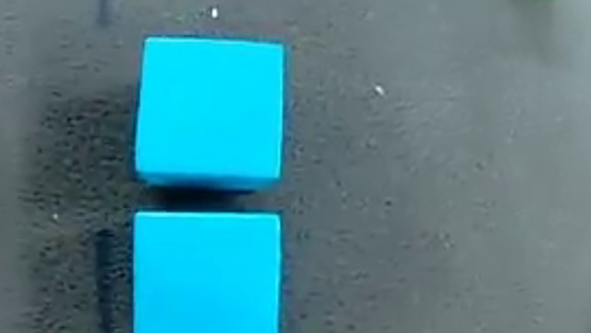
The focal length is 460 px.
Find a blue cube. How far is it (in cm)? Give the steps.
Pixel: (211, 93)
Edge pixels: (140, 109), (282, 117)
Apparent span = sqrt((282 - 140)^2 + (117 - 109)^2) = 142 px
Actual span ≈ 3.0 cm
Distance from the camera = focal length * actual span / apparent span = 460 * 3.0 / 142 = 9.7 cm
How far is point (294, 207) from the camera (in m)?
0.124
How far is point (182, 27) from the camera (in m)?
0.122
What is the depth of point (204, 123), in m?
0.093
